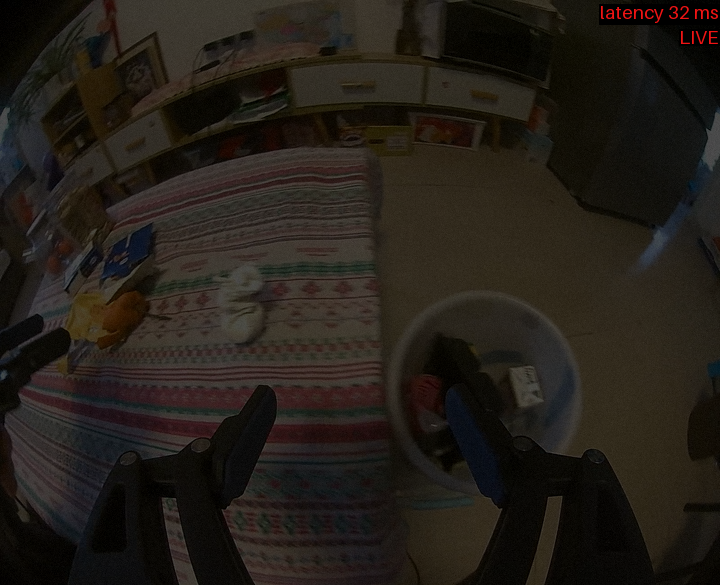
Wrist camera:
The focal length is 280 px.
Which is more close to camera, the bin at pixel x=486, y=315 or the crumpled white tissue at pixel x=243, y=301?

The crumpled white tissue

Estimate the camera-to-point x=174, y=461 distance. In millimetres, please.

62 mm

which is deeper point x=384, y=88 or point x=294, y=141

Point x=294, y=141

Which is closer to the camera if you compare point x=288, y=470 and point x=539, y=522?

Point x=539, y=522

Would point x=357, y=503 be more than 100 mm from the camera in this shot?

Yes

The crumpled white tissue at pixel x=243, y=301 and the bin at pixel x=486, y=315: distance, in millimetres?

228 mm

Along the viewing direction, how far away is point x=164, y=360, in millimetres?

208 mm

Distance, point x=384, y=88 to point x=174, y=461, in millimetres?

1095 mm

